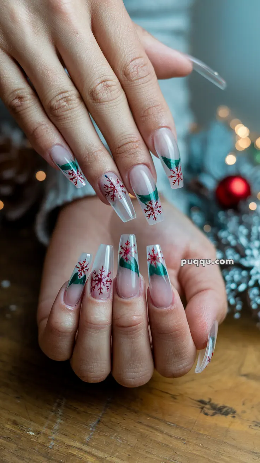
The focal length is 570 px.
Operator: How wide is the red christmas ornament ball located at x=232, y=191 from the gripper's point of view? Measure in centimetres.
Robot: 2.8
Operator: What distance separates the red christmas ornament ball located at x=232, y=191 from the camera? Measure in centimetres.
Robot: 44.4
